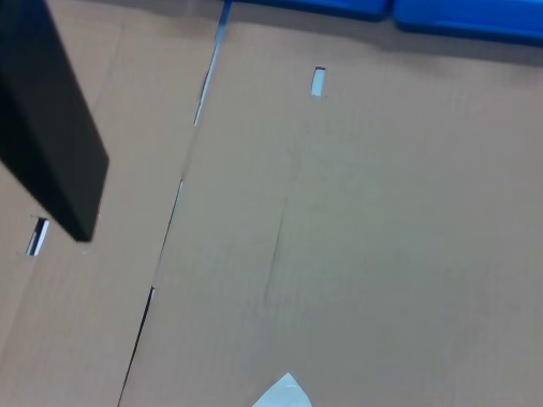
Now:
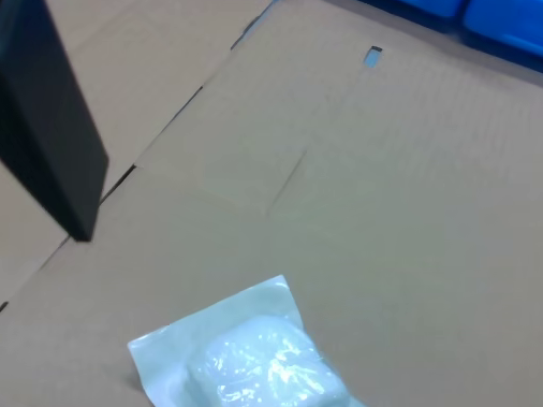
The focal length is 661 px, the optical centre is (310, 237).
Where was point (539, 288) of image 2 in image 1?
[489, 298]
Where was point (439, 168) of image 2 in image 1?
[395, 197]
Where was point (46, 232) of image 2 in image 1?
[111, 372]
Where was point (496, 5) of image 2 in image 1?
[419, 1]
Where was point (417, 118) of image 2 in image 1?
[369, 145]
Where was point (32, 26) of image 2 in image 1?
on the gripper
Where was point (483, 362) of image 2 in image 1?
[451, 384]
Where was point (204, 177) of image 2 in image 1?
[208, 280]
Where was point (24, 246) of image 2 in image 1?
[99, 395]
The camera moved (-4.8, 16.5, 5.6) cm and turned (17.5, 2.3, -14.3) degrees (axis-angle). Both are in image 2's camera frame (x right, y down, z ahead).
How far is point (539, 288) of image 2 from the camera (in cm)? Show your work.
In image 1: (489, 298)
Lens distortion: small
With the camera's turn undone = (489, 298) rotated by (-17.5, -2.3, 14.3) degrees = (427, 555)
Parallax in y = 555 − 288 = 267 px
Pixels from centre = 555 − 237 = 318 px
Depth = (focal length × move down − pixels from centre × move ahead) ÷ parallax = (661 × 16.5 − 318 × 5.6) ÷ 267 = (10906.5 − 1780.8) ÷ 267 = 9125.7 ÷ 267 = 34.2 cm
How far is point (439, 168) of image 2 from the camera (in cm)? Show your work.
In image 1: (395, 197)
Lens distortion: small
With the camera's turn undone = (395, 197) rotated by (-17.5, -2.3, 14.3) degrees = (352, 420)
Parallax in y = 420 − 168 = 252 px
Pixels from centre = 420 − 237 = 183 px
Depth = (focal length × move down − pixels from centre × move ahead) ÷ parallax = (661 × 16.5 − 183 × 5.6) ÷ 252 = (10906.5 − 1024.8) ÷ 252 = 9881.7 ÷ 252 = 39.2 cm
